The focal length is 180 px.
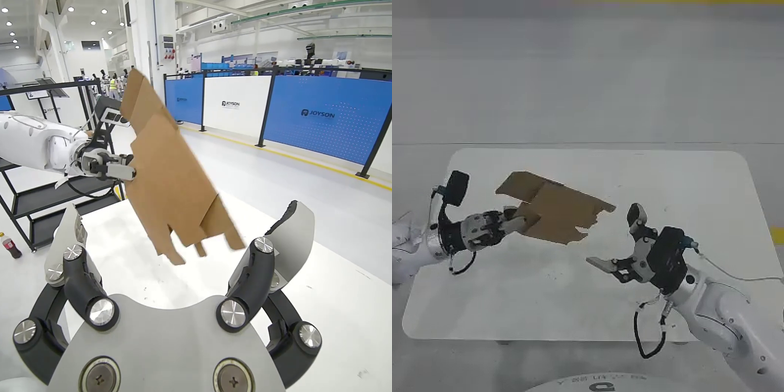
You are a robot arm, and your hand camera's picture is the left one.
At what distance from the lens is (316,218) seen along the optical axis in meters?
1.701

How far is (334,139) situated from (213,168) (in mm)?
1641

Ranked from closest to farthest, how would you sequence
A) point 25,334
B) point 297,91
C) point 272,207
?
point 25,334 → point 272,207 → point 297,91

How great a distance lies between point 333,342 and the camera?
31.6cm

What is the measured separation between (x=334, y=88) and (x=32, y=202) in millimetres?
3278

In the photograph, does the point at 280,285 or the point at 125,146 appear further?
the point at 125,146

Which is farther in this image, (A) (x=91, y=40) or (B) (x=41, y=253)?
(A) (x=91, y=40)

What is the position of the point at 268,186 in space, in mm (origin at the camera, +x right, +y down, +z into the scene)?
(786, -87, 2119)

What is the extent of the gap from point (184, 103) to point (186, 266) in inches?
178.18

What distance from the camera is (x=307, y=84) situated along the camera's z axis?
2365mm

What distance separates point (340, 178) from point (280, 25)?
4370 millimetres

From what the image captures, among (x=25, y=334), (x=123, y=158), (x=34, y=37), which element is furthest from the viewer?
(x=34, y=37)

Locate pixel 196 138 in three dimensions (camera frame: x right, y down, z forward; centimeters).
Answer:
(-5.8, -110.3, 352.8)

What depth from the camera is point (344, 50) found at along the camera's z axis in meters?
3.780

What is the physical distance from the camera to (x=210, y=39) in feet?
16.915

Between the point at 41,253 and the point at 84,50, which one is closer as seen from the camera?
the point at 41,253

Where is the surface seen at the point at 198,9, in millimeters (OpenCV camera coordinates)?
(95, -5222, 4678)

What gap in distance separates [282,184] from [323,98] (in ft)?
4.246

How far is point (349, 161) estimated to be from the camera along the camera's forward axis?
2.461m

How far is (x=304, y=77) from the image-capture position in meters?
2.357

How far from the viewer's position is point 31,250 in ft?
3.858

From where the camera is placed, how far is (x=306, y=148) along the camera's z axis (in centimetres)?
273.5

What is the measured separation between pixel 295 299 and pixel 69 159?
537mm
